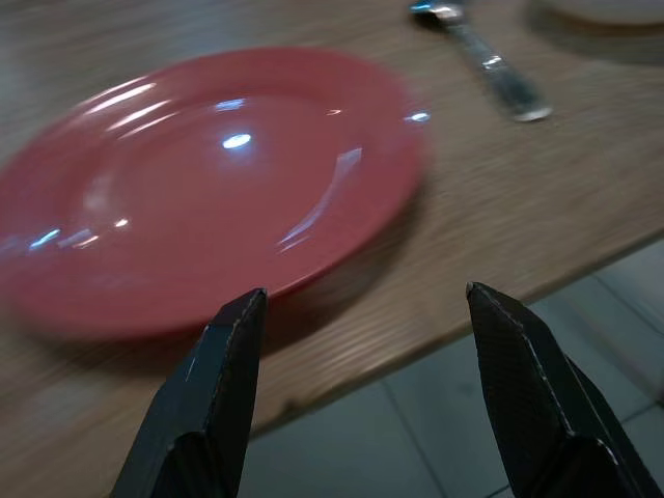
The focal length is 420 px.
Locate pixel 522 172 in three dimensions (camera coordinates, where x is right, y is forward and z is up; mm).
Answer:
(92, 207, 37)

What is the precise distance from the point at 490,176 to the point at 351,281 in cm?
9.0

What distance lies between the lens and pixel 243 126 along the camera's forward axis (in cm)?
25.8

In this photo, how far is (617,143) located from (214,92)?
0.232 m

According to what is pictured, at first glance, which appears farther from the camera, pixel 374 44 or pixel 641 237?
pixel 374 44

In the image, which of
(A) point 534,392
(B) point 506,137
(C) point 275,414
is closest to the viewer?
(A) point 534,392

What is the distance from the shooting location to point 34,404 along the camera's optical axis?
0.529ft

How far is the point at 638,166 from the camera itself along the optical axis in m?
0.197

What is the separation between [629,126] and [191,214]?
229mm

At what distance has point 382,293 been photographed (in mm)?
172

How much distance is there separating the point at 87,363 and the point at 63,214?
0.089 meters

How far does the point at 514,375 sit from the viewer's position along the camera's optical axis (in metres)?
0.081

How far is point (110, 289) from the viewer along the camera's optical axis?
0.181 m

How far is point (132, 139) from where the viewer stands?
26.2 cm

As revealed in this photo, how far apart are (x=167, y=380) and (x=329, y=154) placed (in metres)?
0.167

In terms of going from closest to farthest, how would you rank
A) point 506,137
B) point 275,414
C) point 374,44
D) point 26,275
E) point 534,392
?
point 534,392 < point 275,414 < point 26,275 < point 506,137 < point 374,44

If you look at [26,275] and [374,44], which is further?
[374,44]

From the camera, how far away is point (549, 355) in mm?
75

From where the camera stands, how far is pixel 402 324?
0.537 ft

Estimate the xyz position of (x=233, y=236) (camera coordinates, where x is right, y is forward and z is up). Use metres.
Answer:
(-0.047, 0.198, 0.006)

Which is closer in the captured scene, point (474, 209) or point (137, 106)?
point (474, 209)

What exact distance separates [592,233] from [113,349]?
8.00 inches

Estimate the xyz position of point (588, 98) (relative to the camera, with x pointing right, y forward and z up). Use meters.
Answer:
(0.143, 0.238, 0.085)
